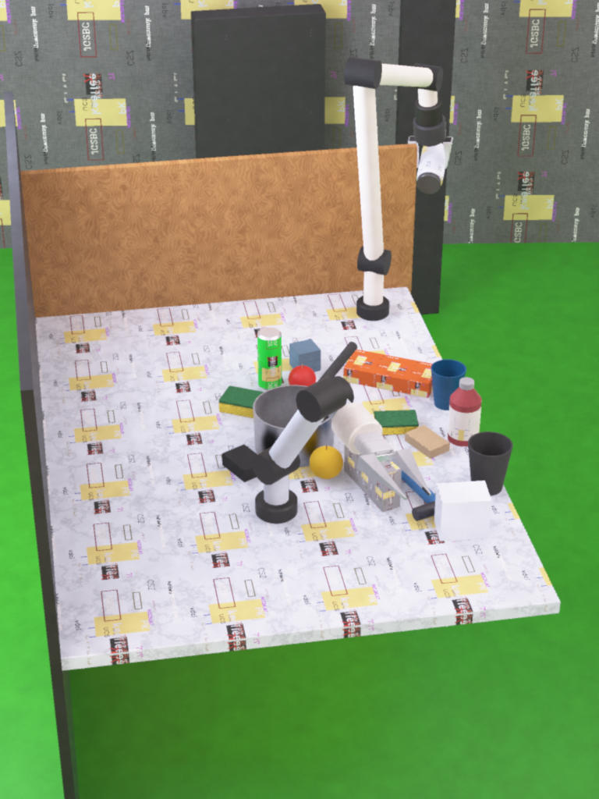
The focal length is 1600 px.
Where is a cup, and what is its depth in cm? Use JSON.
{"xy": [445, 381], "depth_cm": 341.8}
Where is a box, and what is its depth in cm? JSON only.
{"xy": [239, 462], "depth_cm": 325.0}
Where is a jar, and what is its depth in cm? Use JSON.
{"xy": [430, 169], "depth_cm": 403.8}
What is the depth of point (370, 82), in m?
3.36
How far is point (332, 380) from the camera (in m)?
2.91
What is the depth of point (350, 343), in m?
3.46
